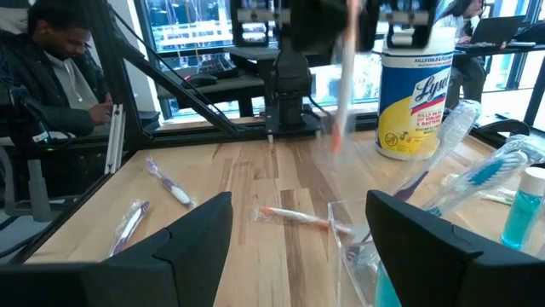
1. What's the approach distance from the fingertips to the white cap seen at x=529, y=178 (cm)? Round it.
approximately 14 cm
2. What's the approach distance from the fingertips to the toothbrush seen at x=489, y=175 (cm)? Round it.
approximately 5 cm
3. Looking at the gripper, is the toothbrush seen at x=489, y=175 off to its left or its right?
right
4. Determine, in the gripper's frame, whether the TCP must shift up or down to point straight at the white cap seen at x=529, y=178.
down
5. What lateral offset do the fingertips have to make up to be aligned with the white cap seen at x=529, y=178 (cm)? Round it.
23 cm right
